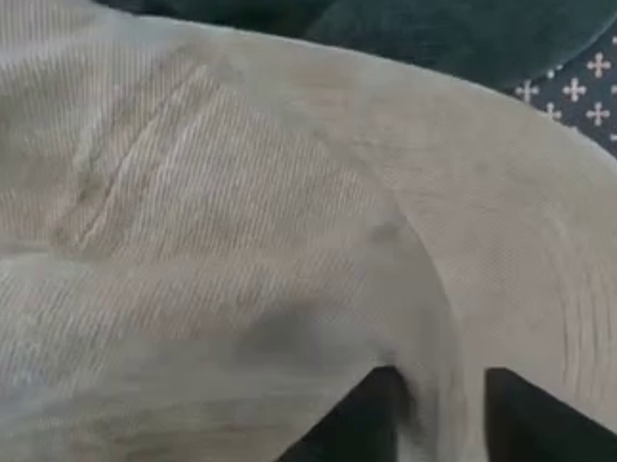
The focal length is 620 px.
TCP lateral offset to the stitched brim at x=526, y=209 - Right: 16 mm.
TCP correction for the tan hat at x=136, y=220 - Left: 57 mm, up: 29 mm.
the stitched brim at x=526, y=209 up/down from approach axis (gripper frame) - Up: 30 mm.
